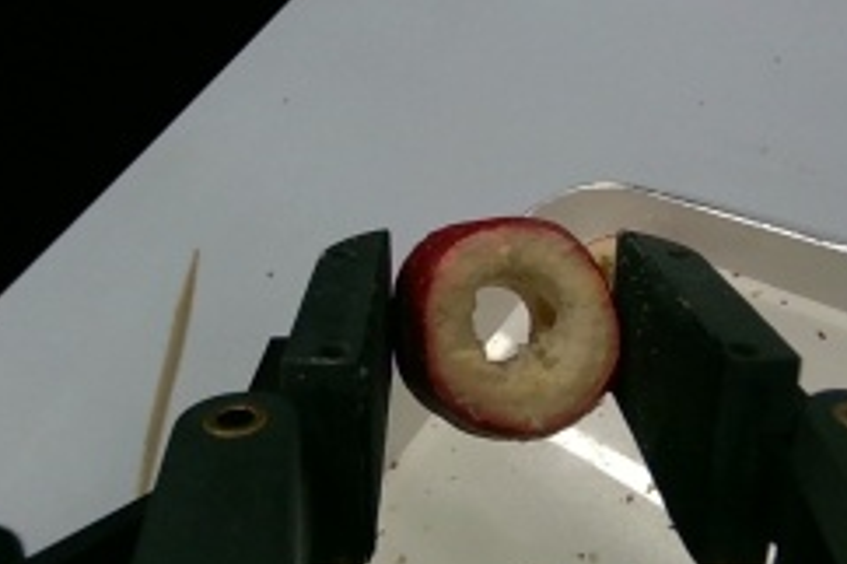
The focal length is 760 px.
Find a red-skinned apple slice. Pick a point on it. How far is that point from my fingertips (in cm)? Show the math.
Where the fingertips would meet: at (496, 289), depth ~ 11.2 cm
Red-skinned apple slice: at (516, 397), depth ~ 7.8 cm
Ahead = object depth - fingertip depth = 7.8 - 11.2 = -3.4 cm
Right of the fingertips ~ -0.1 cm
Down from the fingertips ~ 0.9 cm
Distance = sqrt(ahead**2 + right**2 + down**2) = sqrt((-3.4)**2 + (-0.1)**2 + 0.9**2) = 3.5 cm
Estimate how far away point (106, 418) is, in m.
0.331
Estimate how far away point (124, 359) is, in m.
0.353
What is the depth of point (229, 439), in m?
0.067
